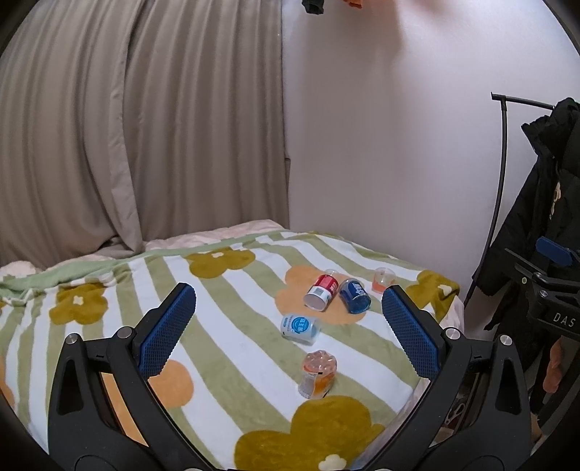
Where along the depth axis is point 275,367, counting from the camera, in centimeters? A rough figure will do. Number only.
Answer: 37
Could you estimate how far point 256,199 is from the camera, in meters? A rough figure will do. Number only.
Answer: 1.37
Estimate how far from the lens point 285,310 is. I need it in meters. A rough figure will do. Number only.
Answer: 0.55
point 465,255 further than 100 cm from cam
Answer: no
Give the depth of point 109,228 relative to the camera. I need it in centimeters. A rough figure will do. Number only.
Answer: 77
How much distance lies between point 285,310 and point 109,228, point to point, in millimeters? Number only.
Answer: 854
